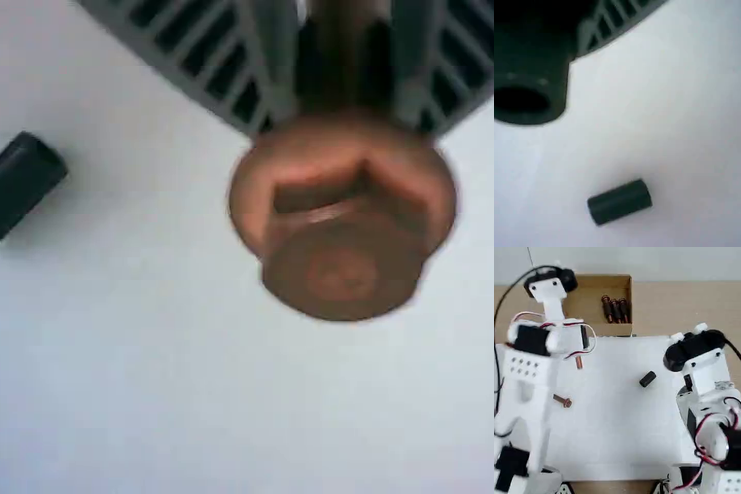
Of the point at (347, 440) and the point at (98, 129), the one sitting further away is the point at (347, 440).
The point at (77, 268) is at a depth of 259 millimeters.
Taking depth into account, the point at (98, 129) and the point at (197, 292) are 109 millimeters apart.
